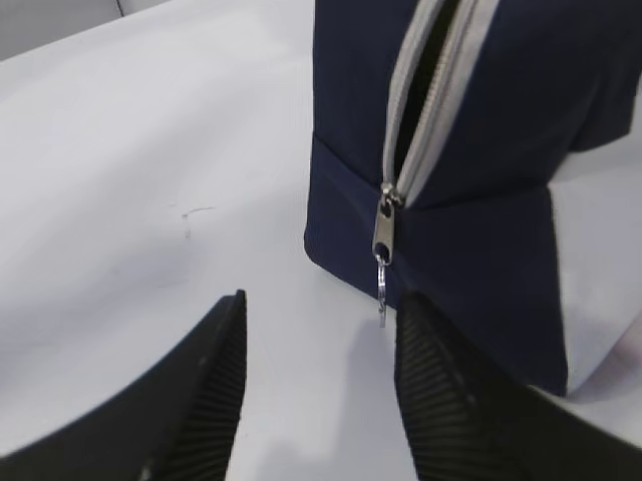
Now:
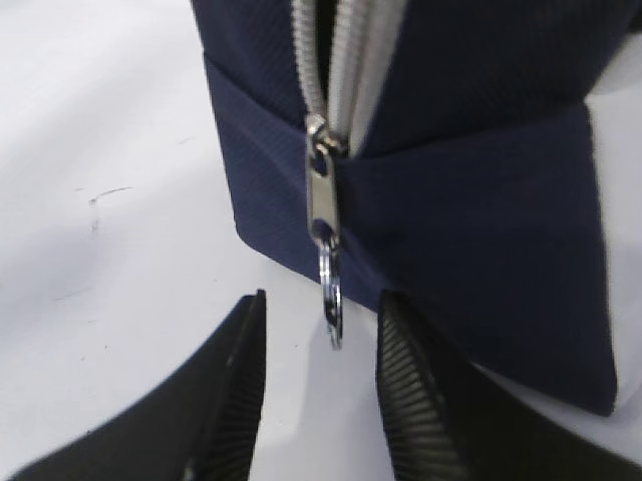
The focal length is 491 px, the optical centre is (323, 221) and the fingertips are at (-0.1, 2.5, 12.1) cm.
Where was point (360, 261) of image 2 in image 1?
[401, 274]
